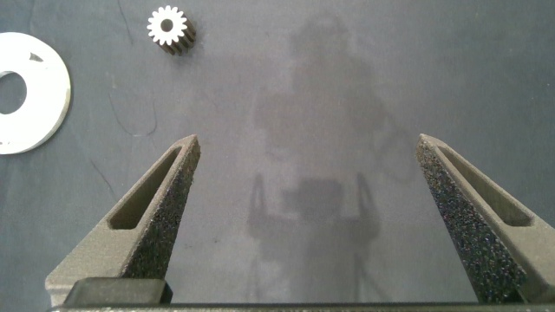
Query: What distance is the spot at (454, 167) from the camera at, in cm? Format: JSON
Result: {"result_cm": 10.0}
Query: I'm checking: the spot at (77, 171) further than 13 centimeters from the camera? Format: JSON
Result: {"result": true}
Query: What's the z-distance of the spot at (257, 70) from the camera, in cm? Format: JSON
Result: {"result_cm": 30.0}
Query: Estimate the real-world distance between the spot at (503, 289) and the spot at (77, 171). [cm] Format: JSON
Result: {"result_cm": 36.8}
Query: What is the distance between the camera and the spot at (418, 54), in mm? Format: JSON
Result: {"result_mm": 287}
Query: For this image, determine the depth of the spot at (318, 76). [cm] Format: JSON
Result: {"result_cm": 29.4}
